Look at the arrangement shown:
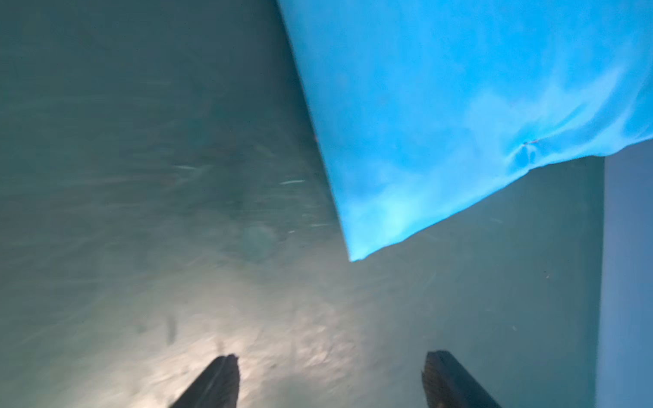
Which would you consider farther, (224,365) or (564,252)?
(564,252)

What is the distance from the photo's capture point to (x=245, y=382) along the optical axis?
5.67 inches

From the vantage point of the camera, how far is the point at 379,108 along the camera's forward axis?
119mm

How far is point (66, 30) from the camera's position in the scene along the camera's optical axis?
4.20 inches

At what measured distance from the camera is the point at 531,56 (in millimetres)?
132

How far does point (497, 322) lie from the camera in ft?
0.615

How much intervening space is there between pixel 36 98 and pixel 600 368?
0.386 m

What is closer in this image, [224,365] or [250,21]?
[224,365]

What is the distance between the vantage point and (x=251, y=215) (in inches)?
5.24

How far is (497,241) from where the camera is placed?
176 millimetres

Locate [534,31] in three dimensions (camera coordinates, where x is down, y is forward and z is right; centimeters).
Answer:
(-7.0, 13.0, 9.0)

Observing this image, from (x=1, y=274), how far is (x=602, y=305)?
355 mm

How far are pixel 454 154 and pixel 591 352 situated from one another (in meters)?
0.220

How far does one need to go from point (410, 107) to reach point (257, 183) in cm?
7.3

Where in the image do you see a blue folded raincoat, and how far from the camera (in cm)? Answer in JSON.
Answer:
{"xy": [494, 78], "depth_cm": 13.0}

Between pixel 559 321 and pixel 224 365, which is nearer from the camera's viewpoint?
pixel 224 365

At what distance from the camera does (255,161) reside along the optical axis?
0.130 meters

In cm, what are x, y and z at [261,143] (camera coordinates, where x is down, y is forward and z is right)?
(-2.5, 12.9, -2.9)
